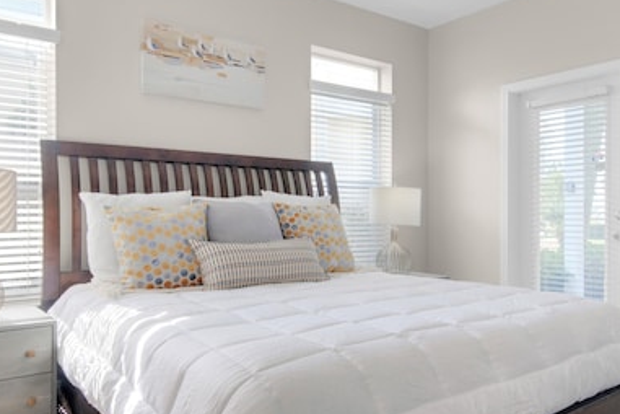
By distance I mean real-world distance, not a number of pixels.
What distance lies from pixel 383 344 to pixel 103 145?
85.2 inches

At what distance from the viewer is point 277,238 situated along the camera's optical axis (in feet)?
9.55

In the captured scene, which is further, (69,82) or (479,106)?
(479,106)

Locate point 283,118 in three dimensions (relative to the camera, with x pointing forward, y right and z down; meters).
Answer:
(3.83, -0.19, -0.63)

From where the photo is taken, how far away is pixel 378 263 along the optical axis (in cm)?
408

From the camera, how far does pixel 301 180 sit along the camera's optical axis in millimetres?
3784

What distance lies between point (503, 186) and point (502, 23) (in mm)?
1264

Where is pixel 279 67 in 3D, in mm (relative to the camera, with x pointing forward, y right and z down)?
(3811, -223, -978)

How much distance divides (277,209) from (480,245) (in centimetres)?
203

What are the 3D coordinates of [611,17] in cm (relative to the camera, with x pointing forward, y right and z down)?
(362, 197, -124)

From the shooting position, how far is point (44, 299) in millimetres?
2725

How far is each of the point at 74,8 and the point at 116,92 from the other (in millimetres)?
487

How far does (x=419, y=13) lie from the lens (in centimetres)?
446

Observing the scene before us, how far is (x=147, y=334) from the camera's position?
64.7 inches

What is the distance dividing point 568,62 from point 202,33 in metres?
2.53

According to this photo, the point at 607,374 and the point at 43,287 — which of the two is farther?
the point at 43,287

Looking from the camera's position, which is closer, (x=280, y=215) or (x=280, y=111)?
(x=280, y=215)

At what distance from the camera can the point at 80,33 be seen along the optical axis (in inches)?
118

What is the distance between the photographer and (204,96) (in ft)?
11.2

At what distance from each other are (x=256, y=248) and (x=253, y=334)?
111 centimetres

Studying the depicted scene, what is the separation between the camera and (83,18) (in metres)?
3.01

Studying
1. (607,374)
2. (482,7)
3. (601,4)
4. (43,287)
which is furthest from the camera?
(482,7)

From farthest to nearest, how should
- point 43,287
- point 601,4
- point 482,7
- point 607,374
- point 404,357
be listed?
1. point 482,7
2. point 601,4
3. point 43,287
4. point 607,374
5. point 404,357
